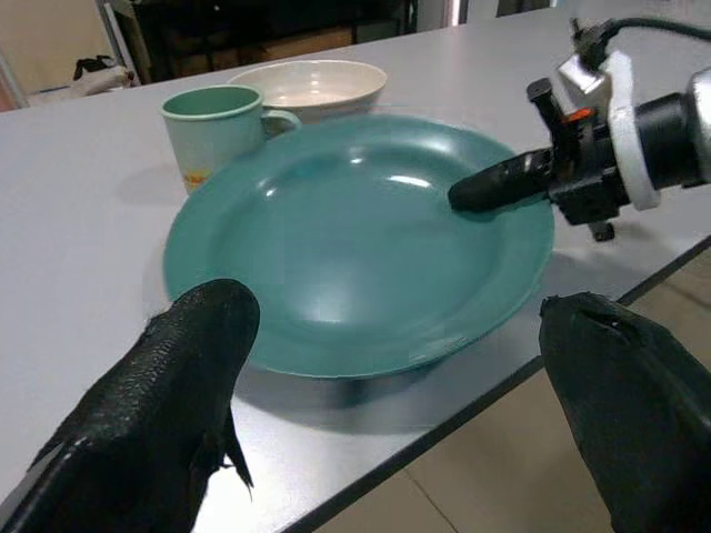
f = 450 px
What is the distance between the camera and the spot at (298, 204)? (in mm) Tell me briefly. 334 mm or so.
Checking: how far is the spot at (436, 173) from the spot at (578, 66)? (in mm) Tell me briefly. Best guess: 113 mm.
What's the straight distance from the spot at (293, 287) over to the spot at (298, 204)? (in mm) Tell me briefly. It's about 85 mm.
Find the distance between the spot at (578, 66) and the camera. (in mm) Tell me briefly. Close to 259 mm.
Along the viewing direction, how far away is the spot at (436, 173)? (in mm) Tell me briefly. The spot at (436, 173) sits about 333 mm away.
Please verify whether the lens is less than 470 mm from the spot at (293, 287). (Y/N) Y
